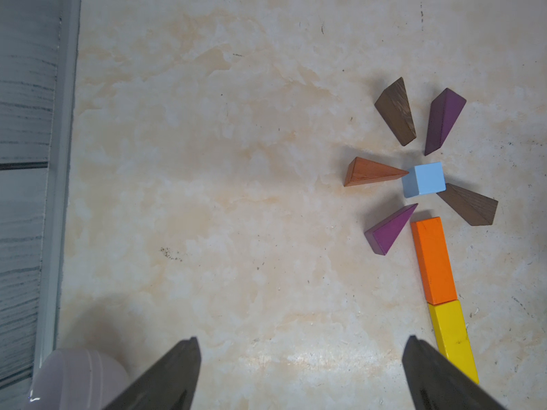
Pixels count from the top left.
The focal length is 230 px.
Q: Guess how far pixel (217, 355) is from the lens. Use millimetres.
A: 252mm or so.
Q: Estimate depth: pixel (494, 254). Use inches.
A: 9.6in from the camera.
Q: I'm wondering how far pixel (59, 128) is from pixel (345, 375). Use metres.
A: I'd say 0.445m.
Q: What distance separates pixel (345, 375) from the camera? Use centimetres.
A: I'd estimate 24.2cm.
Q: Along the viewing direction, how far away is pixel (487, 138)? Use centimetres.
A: 25.6cm, roughly.
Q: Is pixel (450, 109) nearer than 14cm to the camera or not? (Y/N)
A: N
